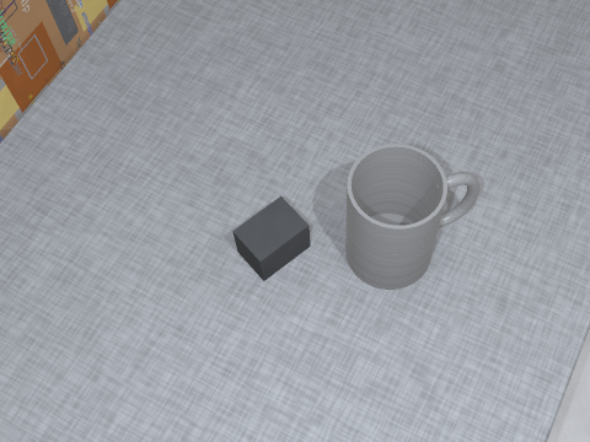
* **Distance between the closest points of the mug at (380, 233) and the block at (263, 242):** 0.03 meters
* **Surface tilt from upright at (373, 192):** 0°
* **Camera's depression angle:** 61°
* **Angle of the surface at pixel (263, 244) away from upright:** 90°
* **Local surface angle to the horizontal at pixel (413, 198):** 90°
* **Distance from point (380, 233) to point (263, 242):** 0.11 meters
